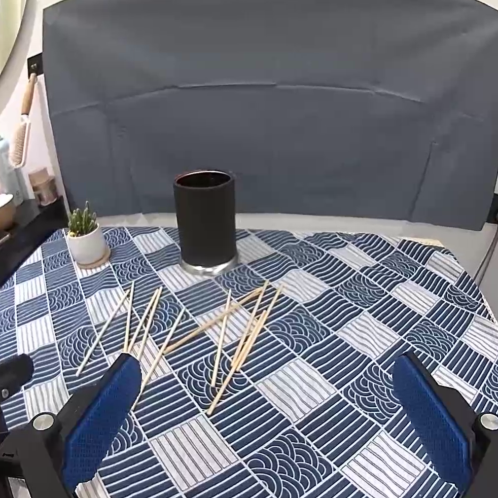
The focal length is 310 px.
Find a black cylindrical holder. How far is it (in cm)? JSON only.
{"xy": [203, 195], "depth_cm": 48.2}
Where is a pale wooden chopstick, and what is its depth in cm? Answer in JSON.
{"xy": [118, 305], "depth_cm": 47.9}
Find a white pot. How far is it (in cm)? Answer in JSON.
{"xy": [90, 248], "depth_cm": 55.1}
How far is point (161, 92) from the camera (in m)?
0.582
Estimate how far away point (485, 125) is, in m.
0.560
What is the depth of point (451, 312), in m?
0.471
